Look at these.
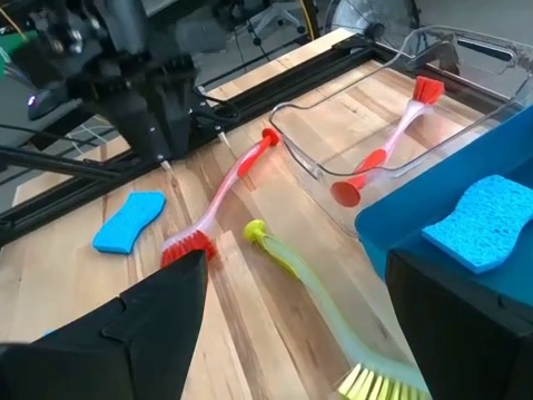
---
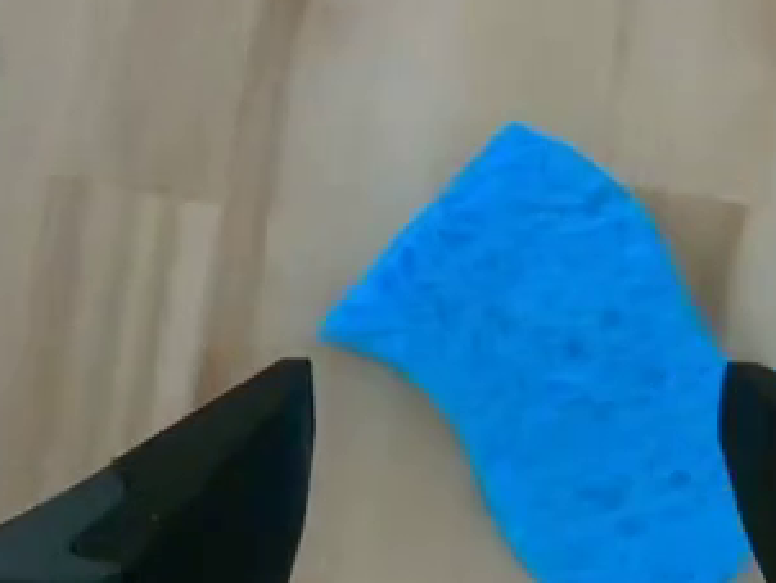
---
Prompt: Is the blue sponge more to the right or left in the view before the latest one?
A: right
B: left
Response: A

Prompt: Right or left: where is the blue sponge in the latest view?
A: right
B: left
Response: A

